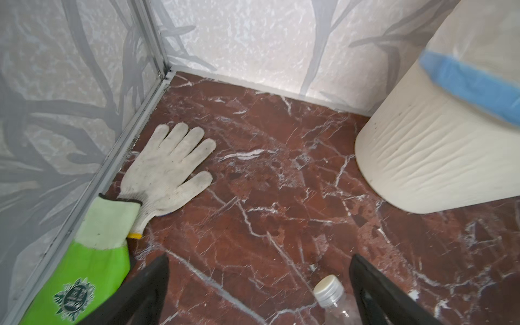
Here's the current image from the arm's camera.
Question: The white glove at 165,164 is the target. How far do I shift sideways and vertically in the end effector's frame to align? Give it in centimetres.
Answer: 17.2 centimetres to the left and 7.0 centimetres down

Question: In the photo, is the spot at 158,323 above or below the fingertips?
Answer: below

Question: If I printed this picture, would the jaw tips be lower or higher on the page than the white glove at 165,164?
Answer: lower

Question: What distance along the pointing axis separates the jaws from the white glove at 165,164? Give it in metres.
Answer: 0.244 metres

